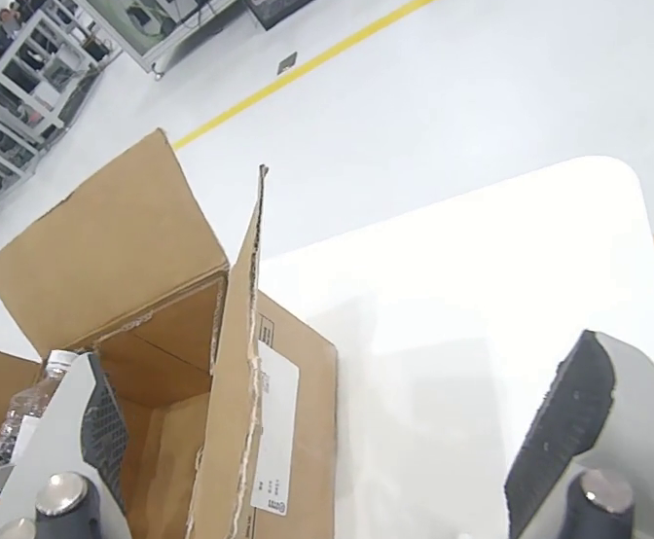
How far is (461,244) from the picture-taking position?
46.5 centimetres

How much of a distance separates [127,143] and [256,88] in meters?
1.256

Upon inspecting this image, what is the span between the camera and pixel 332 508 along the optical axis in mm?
386

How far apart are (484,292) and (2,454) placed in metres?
0.432

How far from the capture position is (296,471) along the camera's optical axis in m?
0.359

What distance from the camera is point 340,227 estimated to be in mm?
1579

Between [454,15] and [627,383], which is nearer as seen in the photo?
[627,383]

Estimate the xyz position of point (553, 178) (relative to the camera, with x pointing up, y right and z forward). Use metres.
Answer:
(0.084, 0.207, 0.440)

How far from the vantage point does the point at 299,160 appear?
1.948 m

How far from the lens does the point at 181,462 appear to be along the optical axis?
52.9 cm

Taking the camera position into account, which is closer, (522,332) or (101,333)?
(522,332)

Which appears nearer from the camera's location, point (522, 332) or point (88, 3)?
point (522, 332)

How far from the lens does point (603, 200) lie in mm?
397

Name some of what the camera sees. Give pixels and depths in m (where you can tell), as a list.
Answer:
- bottle (20,413)
- box (288,448): 0.359 m

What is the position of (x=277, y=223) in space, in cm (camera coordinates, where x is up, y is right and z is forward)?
(16.5, -19.9, 181.0)

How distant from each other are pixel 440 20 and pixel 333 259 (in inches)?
65.25

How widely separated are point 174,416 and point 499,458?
0.404m

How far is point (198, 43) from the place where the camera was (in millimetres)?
3515
